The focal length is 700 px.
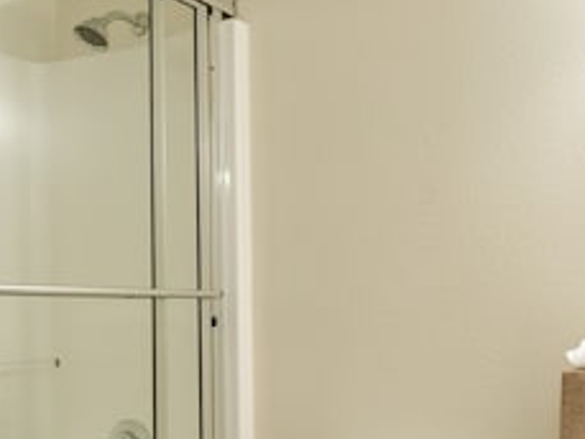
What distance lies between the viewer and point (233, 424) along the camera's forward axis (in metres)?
1.82

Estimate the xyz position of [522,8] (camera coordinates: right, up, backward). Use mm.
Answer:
(494, 447, -1482)

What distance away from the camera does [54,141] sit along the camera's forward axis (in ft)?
6.35

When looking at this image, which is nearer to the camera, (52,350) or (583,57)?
(583,57)

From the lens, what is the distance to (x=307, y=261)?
5.86ft

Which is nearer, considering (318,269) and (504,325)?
(504,325)

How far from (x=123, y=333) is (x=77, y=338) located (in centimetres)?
10

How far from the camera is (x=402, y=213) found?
1624 mm

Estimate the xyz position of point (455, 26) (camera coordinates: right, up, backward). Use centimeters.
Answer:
(37, 43, -159)

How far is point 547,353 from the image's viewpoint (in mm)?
1349

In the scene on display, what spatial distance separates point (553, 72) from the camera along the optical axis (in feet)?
4.66

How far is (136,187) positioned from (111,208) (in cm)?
8

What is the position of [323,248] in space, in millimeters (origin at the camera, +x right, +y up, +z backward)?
(88, -77, -1760)

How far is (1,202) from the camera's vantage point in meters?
1.82

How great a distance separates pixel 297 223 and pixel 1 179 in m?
0.66

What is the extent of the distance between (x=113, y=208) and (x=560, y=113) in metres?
1.11

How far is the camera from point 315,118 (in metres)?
1.82

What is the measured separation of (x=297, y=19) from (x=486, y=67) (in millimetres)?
555

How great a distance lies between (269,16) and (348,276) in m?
0.71

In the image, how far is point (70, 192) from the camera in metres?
1.91

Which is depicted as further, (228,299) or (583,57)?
(228,299)
